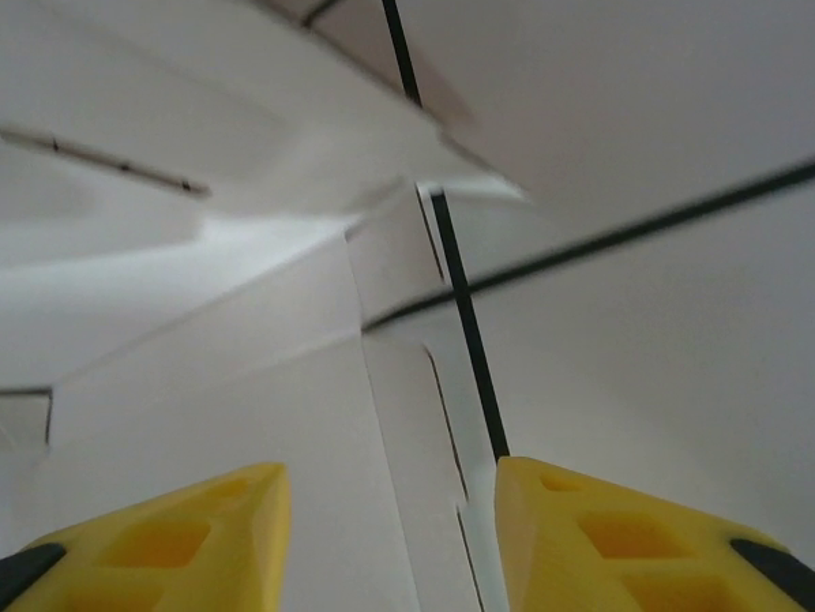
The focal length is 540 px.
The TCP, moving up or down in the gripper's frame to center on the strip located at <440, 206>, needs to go 3.1 centimetres up.
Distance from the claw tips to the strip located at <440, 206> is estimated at 7.2 centimetres.
